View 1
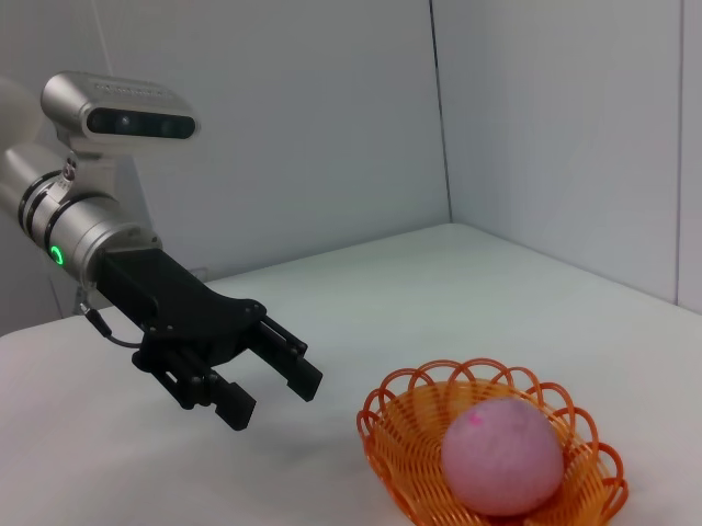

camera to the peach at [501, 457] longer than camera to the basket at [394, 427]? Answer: no
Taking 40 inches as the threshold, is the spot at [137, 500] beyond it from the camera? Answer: no
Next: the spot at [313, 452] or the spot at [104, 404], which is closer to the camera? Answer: spot at [313, 452]
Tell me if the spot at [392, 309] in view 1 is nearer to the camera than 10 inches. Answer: no
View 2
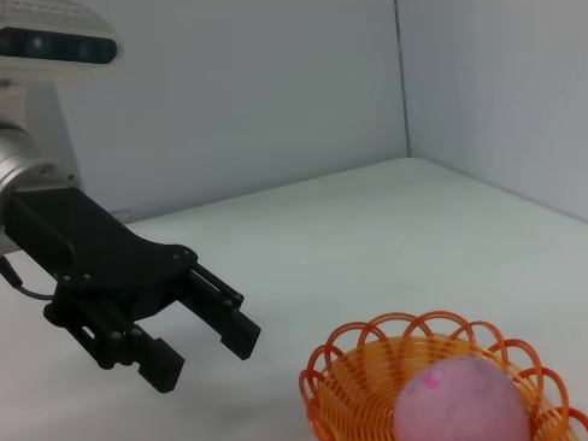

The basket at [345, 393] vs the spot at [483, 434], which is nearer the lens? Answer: spot at [483, 434]
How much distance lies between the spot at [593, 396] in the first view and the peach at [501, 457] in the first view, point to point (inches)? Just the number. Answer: 6.2
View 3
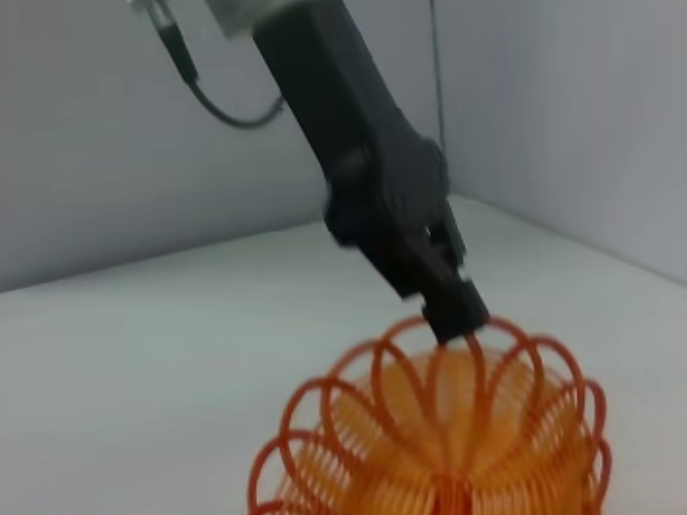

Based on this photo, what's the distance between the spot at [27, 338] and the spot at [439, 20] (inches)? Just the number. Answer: 16.0
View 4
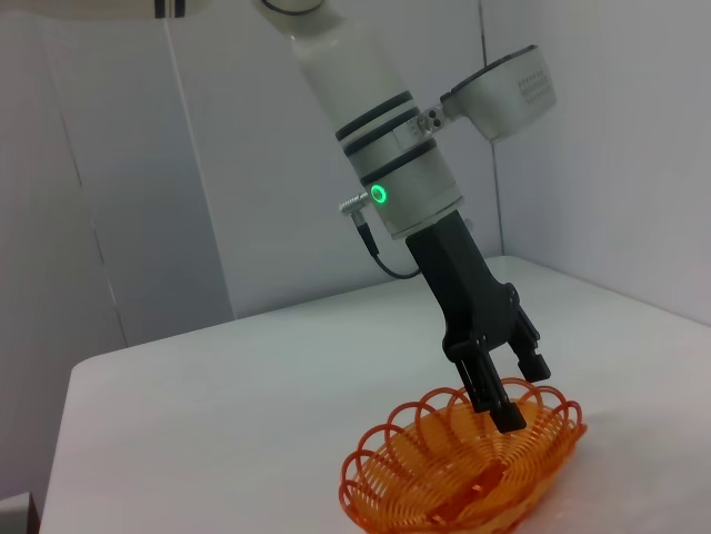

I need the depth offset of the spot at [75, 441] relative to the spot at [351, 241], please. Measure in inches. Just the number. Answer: -12.4
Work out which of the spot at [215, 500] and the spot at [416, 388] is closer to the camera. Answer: spot at [215, 500]
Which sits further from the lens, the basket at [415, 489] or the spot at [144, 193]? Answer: spot at [144, 193]
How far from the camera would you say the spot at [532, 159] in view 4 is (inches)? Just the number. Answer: 32.9
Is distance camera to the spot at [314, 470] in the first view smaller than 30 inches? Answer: yes
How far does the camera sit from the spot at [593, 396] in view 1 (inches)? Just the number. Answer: 18.6
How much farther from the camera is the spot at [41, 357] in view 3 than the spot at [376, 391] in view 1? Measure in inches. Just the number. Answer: 11.7
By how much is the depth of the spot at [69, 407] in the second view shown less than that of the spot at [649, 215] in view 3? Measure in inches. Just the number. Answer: 9.8
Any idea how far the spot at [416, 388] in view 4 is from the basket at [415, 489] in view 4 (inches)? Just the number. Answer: 6.6
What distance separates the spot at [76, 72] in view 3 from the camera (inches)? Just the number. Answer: 33.9
